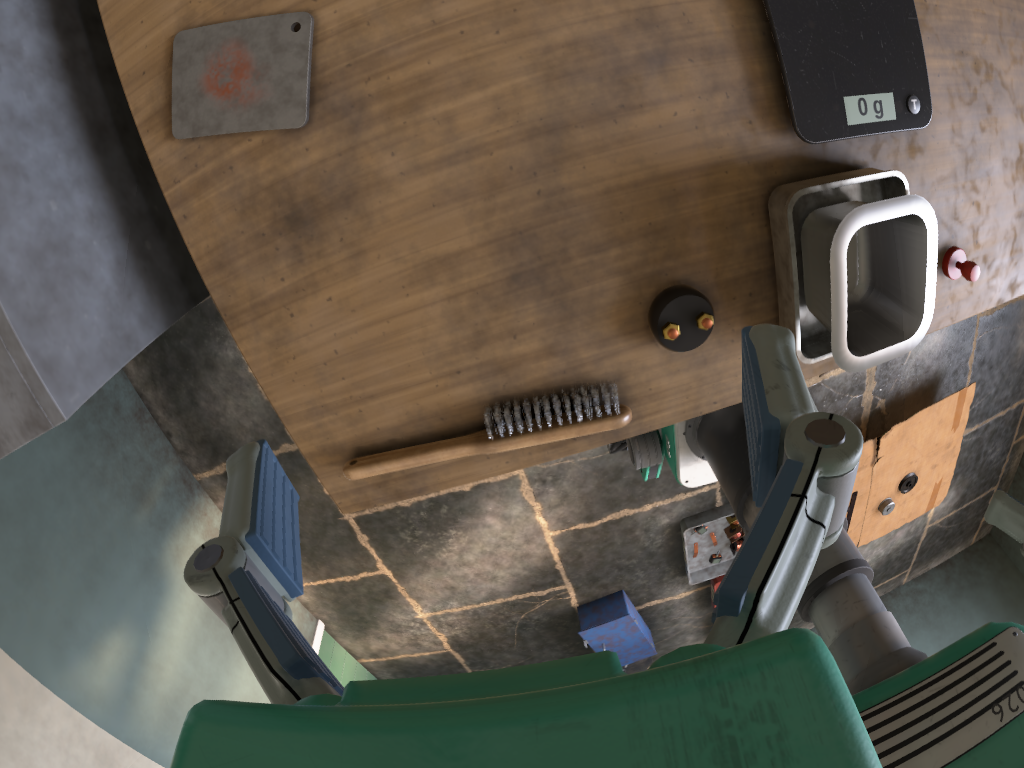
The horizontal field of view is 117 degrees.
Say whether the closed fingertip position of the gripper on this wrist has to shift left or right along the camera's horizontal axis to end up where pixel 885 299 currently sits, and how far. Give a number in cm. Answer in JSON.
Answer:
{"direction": "right", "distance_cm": 34.1}

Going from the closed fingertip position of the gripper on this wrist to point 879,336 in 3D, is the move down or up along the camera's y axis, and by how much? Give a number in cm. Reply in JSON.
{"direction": "up", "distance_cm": 5.0}

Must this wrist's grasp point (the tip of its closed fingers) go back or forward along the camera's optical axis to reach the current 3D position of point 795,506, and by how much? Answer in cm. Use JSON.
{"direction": "back", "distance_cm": 6.0}

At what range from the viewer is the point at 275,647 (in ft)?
0.215

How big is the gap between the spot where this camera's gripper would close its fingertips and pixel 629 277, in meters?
0.292

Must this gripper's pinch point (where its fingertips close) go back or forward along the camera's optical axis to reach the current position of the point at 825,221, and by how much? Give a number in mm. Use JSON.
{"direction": "forward", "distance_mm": 194}

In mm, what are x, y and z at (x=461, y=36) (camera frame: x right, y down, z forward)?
(-35, -242, 289)

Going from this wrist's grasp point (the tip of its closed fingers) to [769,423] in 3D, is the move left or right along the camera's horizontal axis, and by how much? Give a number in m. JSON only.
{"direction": "right", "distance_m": 0.050}

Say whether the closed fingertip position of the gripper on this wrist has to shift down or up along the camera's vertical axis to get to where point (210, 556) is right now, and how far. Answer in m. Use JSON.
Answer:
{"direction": "down", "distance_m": 0.026}

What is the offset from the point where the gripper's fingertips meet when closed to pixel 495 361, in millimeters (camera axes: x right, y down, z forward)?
(-11, -28, 290)

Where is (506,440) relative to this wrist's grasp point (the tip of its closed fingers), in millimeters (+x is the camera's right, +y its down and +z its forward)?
(-2, 38, 296)

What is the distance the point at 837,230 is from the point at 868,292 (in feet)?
0.480

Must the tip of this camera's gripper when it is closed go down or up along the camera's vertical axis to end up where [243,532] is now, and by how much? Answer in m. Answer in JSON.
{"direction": "down", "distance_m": 0.022}

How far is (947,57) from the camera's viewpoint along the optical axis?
27.3 cm

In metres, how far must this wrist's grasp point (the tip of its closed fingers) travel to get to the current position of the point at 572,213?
0.273

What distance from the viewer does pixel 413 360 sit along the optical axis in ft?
1.354

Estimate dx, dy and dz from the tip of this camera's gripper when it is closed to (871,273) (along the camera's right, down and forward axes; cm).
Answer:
(33.5, -11.2, 24.5)

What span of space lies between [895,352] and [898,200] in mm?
131

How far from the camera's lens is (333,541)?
5.270 ft

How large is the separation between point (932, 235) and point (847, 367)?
0.133 metres
